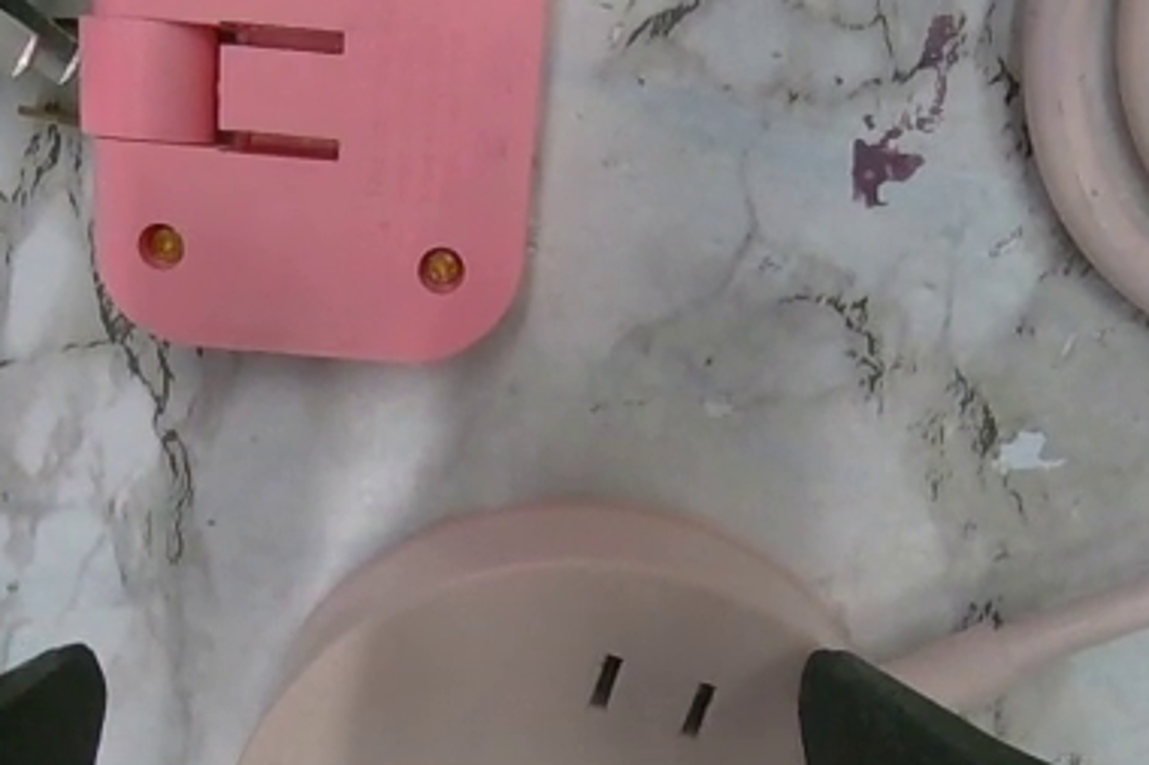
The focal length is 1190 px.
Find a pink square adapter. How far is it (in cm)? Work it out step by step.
Position in the image: (315, 37)
Opposite edges: (82, 60), (540, 95)
Size in pixels = √((540 − 82)² + (95 − 60)²) = 459 px
Physical size ≈ 5.7 cm
Distance from the camera = focal length × physical size ÷ size in pixels = 1190 × 5.7 ÷ 459 = 14.8 cm
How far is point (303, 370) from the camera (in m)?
0.18
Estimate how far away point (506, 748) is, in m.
0.16
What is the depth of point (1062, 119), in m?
0.15
